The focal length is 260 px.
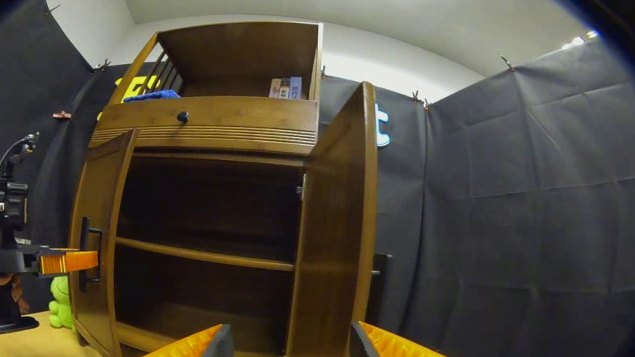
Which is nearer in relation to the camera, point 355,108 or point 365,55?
point 355,108

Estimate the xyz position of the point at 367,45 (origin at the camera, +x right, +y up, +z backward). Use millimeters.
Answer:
(402, 1150, -1642)

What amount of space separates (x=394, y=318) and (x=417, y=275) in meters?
0.247

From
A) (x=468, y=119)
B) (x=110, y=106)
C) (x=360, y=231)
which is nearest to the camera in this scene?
(x=360, y=231)

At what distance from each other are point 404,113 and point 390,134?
0.191 m

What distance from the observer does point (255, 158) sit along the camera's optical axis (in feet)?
1.617

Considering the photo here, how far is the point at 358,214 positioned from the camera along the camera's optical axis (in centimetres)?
18.4

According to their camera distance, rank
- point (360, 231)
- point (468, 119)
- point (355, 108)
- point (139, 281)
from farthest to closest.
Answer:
point (468, 119), point (139, 281), point (355, 108), point (360, 231)

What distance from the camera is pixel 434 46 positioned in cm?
178.8

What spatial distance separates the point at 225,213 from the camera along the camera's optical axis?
0.801 meters

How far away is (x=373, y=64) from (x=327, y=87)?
557 mm

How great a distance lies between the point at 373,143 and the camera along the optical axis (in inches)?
7.62

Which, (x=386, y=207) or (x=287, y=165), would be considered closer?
(x=287, y=165)

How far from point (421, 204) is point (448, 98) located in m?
0.629

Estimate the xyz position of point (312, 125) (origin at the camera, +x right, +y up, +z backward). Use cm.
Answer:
(-0.8, 12.4, -51.1)

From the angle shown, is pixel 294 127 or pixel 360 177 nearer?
pixel 360 177

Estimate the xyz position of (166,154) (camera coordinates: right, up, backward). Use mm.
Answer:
(-321, 69, -476)

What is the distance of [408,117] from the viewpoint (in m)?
1.248

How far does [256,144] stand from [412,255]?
2.959ft

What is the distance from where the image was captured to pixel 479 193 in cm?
82.6

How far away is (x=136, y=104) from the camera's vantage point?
0.500 metres

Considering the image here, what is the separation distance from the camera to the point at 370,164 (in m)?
0.187

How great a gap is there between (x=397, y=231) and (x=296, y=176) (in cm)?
65.4
